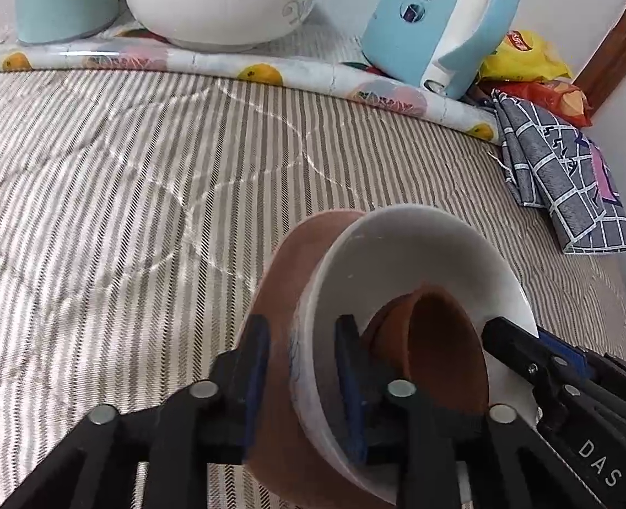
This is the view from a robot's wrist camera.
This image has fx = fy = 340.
<question>What's the depth to the point at (295,493) (millimeters)? Roughly is fine.</question>
<answer>97 millimetres</answer>
<question>Is the folded grey checked cloth in excess of 100 millimetres from the lens?</question>
<answer>Yes</answer>
<question>Could you estimate how far the blue kettle is from the camera (millimeters)? Roughly is fine.</question>
<answer>256 millimetres</answer>
<question>How much distance lies between the point at (458,70) and the point at (60,87), point to point (millimeters)? Roughly is fine.</question>
<answer>388 millimetres</answer>
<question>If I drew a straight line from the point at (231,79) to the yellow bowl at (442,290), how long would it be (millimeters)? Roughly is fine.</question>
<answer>Not in view</answer>
<question>Estimate the distance between the camera and the white bowl at (417,253). (in millimeters) Roughly is fine.</question>
<answer>146 millimetres</answer>
<question>At which pixel can you see a small brown bowl, and how far away, in millimeters?</question>
<answer>(438,341), 133 millimetres</answer>
